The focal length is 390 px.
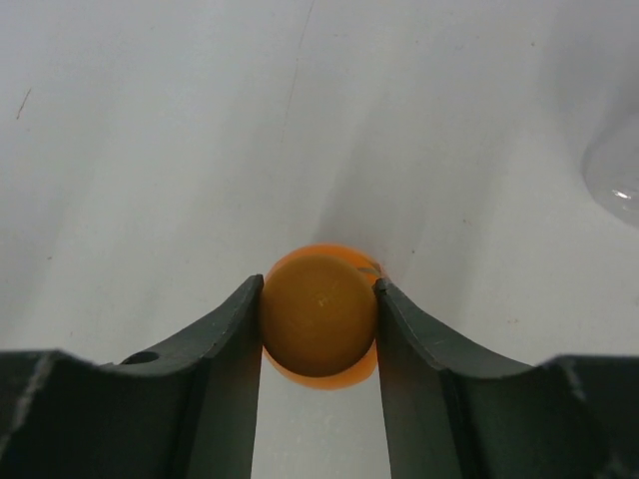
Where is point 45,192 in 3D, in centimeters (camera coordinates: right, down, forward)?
(-20.2, -3.6, 27.9)

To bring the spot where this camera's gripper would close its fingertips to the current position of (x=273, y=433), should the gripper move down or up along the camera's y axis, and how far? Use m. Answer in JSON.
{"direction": "down", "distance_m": 0.100}

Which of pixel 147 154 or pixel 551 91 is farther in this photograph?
pixel 147 154

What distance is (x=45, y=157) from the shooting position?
284mm

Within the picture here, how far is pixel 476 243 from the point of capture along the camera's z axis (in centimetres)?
24.1

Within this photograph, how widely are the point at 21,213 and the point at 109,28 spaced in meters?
0.154

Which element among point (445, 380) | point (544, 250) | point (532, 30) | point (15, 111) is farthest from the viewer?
point (15, 111)

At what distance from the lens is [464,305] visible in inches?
9.27

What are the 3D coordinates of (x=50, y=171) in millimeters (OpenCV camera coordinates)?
(-200, -52, 281)

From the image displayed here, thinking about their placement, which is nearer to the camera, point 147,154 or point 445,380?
point 445,380

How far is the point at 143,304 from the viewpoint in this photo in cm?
25.7

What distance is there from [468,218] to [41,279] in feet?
0.955

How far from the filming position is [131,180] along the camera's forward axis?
10.74 inches

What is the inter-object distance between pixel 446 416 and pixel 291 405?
0.636 ft

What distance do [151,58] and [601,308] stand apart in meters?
0.346

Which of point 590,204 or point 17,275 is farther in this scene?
point 17,275

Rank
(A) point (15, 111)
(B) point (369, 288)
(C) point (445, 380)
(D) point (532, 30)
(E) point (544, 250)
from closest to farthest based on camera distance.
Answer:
(C) point (445, 380) → (B) point (369, 288) → (E) point (544, 250) → (D) point (532, 30) → (A) point (15, 111)

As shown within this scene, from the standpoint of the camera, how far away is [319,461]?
0.231 m

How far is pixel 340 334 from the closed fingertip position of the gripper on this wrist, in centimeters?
3.5

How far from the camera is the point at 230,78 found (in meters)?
0.277

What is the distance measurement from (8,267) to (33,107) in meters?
0.122

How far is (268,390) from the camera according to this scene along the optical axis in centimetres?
24.0

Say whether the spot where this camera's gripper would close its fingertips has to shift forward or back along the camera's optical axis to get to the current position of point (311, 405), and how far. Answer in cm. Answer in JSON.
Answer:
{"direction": "forward", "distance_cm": 8.7}

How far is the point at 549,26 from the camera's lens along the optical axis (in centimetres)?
25.8

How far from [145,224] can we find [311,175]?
0.389 feet

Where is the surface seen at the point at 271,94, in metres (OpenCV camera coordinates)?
(-0.037, -0.103, 0.272)

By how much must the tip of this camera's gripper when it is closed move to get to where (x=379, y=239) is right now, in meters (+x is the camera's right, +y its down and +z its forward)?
(0.037, -0.019, 0.098)
